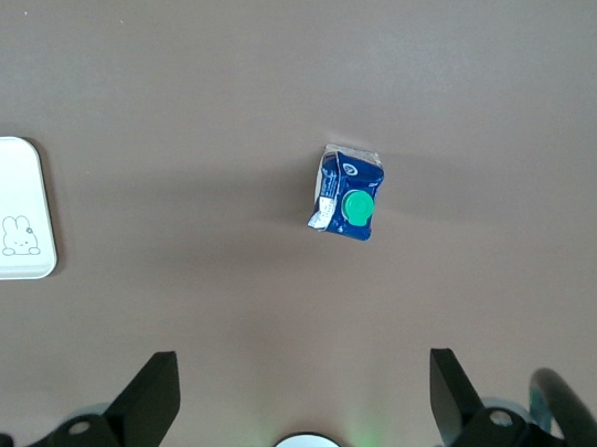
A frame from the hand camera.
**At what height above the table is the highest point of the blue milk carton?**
Its top is 8.0 inches up.

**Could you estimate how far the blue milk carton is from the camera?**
17.1 inches.

